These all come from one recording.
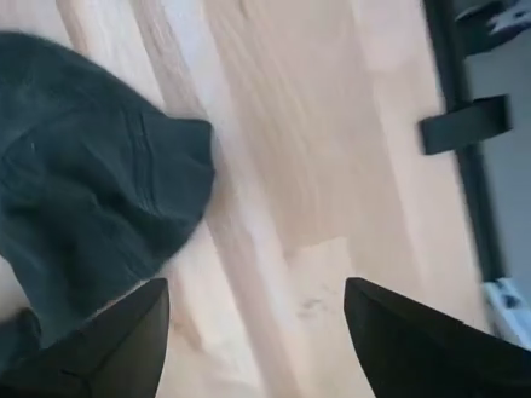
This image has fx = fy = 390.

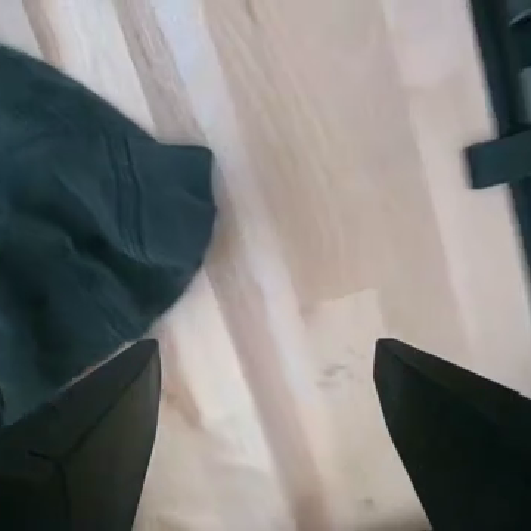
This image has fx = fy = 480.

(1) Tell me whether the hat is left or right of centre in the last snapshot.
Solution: Left
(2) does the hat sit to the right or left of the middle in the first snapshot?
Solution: Left
